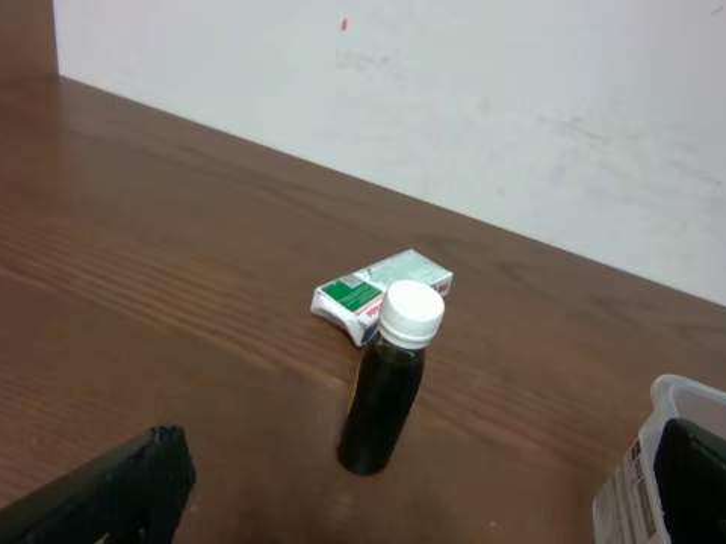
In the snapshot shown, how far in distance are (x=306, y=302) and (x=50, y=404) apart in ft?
0.583

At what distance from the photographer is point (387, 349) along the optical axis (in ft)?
0.779

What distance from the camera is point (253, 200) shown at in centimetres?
51.9

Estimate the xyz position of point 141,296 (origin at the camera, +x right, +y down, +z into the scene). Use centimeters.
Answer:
(-15.5, 1.8, 36.3)

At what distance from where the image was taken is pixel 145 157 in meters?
0.543

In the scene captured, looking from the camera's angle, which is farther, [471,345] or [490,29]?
[490,29]

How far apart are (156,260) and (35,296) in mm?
84

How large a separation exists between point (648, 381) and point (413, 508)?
0.268 m

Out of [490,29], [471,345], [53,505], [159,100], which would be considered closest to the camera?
[53,505]

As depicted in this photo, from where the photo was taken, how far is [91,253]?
39.1 cm

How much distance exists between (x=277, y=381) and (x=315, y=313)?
0.070 m

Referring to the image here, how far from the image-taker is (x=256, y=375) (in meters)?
0.324

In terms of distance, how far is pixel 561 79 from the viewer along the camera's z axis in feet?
1.664

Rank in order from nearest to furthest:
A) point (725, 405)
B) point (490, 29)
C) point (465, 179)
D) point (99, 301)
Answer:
point (725, 405), point (99, 301), point (490, 29), point (465, 179)

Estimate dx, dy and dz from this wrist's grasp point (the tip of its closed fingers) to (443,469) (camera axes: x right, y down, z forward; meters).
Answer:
(0.040, 0.085, 0.198)

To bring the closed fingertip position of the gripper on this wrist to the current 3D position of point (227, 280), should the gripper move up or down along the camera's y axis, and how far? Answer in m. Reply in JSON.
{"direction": "up", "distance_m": 0.027}

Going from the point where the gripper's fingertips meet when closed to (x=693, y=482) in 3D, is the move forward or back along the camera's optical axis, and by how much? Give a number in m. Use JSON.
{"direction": "back", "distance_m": 0.026}

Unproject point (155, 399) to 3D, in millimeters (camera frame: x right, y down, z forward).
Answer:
(-118, 73, 293)

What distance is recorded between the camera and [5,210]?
41.2 centimetres

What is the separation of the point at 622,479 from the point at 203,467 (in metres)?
0.227

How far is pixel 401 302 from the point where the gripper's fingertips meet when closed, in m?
0.138

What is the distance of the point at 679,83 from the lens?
0.476 m

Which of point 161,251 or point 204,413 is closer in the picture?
point 204,413

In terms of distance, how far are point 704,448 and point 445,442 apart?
25.4 cm

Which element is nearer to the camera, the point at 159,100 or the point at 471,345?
the point at 471,345

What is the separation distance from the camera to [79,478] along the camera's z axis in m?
0.074

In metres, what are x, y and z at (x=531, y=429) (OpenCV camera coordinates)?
(0.119, 0.111, 0.334)
